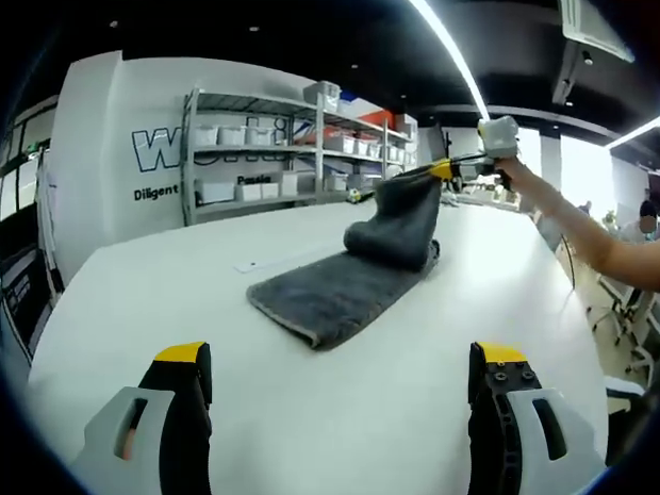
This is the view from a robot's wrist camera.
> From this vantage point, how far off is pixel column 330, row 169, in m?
3.584 metres
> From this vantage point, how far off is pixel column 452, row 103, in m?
3.934 metres
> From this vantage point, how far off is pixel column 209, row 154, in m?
2.159 metres
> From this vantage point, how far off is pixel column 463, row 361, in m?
0.171 metres
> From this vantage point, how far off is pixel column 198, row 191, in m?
1.969 metres
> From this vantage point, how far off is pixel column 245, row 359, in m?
0.189 metres
